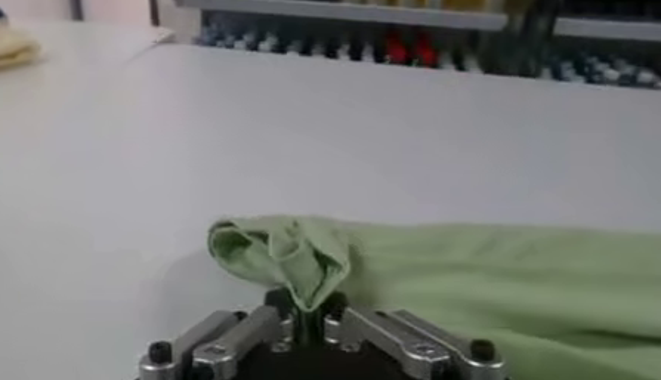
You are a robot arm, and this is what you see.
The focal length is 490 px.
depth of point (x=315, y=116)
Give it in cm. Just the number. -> 42.7
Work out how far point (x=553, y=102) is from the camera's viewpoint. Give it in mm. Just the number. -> 505
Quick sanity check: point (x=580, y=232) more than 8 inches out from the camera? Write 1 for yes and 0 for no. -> 1
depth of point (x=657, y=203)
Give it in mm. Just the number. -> 349
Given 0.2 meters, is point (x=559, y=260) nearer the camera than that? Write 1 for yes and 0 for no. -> 0
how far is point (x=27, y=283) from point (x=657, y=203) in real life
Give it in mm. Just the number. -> 385
